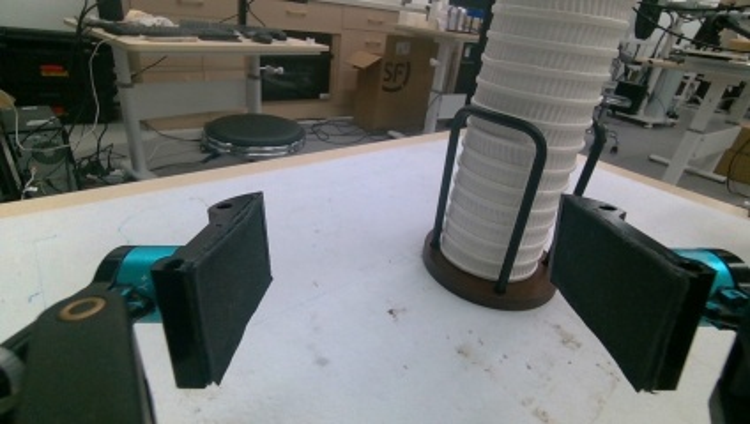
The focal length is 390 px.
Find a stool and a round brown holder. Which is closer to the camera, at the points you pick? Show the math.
Stool: at (252, 136), depth ≈ 115.6 cm
Round brown holder: at (529, 294), depth ≈ 27.1 cm
Comparison: 27.1 < 115.6
Closer to the camera: round brown holder
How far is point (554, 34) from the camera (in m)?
0.206
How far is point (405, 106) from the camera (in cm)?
274.4
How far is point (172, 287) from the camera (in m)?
0.065
